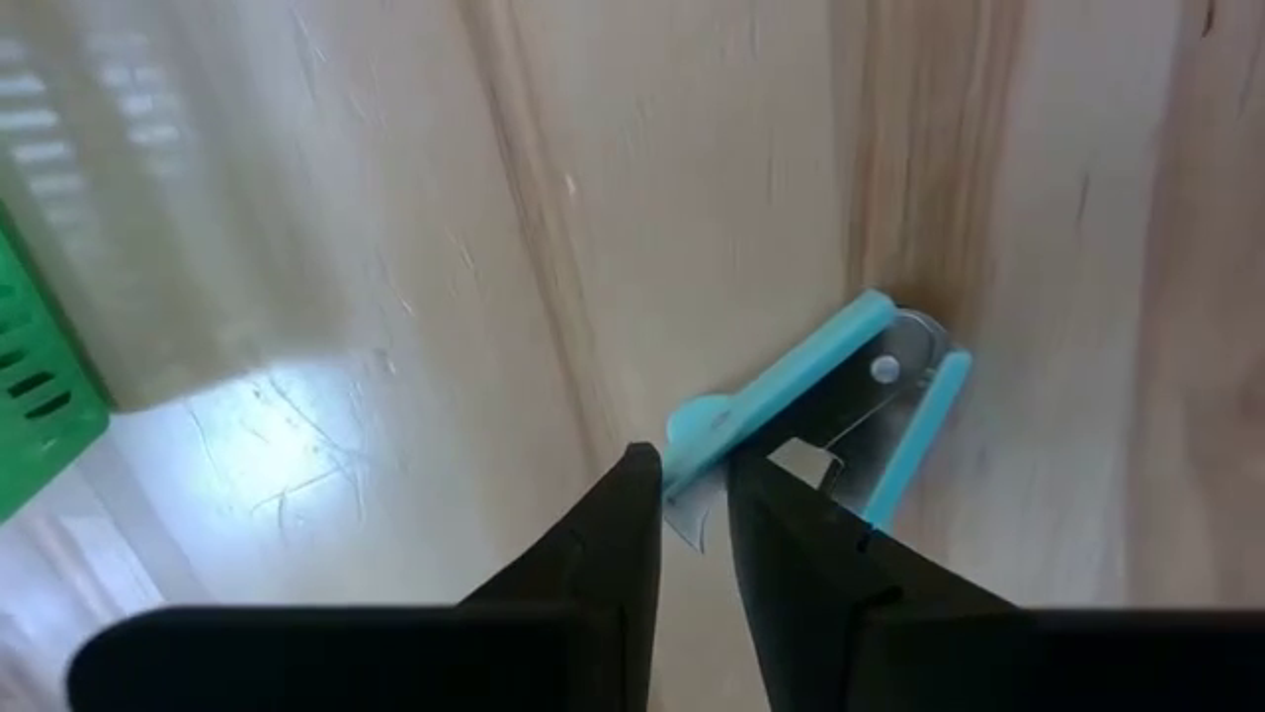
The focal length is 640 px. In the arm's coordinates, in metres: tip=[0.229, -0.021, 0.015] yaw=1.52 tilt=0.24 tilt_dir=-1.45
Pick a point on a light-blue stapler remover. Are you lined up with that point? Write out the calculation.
Light-blue stapler remover: at (854, 388)
Where the gripper would land: (721, 389)
Gap right in the image ≈ 0.027 m
Gap up in the image ≈ 0.006 m
Image right, in the arm's axes = (cos(yaw), sin(yaw)) = (cos(1.52), sin(1.52)) = (0.051, 0.999)
Image up, in the arm's axes = (-sin(yaw), cos(yaw)) = (-0.999, 0.051)
Move = gap right * image right + gap up * image up = 0.027 * (0.051, 0.999) + 0.006 * (-0.999, 0.051) = (-0.005, 0.027) m
Target = tip + move = (0.229, -0.021) + (-0.005, 0.027) = (0.224, 0.006) m
Length of the move = sqrt((-0.005)^2 + 0.027^2) = 0.027 m
Lined up (within 0.02 m)? 0.027 >= 0.02, so no
